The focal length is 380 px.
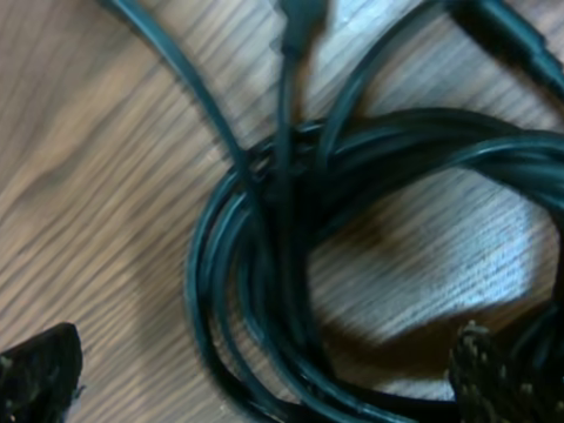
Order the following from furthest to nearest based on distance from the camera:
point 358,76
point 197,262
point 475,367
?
point 197,262 > point 358,76 > point 475,367

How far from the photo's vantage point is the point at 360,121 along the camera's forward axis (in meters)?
0.111

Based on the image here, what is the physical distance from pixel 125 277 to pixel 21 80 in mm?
78

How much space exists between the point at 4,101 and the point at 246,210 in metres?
0.097

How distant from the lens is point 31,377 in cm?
7.4

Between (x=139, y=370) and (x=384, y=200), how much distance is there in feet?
0.382

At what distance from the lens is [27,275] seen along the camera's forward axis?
0.150 metres

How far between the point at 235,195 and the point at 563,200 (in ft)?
0.296

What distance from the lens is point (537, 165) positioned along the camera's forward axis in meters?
0.097

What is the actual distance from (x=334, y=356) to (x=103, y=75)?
0.122 m

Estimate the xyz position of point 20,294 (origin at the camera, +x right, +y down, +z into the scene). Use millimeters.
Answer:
(-108, 34, 153)

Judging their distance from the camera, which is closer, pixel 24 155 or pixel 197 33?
pixel 197 33

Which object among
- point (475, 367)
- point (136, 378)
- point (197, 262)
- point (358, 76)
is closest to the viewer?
point (475, 367)

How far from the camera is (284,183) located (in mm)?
115

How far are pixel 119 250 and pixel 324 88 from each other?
0.302 feet

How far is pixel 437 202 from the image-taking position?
113mm

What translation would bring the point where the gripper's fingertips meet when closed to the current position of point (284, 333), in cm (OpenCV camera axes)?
(0.5, 0.6, 3.1)

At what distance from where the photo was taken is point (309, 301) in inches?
4.97

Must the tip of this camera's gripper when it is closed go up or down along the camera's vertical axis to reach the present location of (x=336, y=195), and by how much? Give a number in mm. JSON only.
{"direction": "up", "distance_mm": 39}

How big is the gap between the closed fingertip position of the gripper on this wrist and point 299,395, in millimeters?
44

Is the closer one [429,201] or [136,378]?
[429,201]

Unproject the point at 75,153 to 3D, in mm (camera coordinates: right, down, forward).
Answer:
(-73, -20, 132)

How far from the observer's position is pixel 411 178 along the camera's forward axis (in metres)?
0.106

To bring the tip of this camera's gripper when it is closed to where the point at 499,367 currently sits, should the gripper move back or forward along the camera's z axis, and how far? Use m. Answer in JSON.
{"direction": "back", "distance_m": 0.018}

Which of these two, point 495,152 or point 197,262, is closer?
point 495,152

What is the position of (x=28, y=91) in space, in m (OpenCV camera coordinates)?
(-0.088, -0.042, 0.129)

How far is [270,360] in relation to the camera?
0.419ft
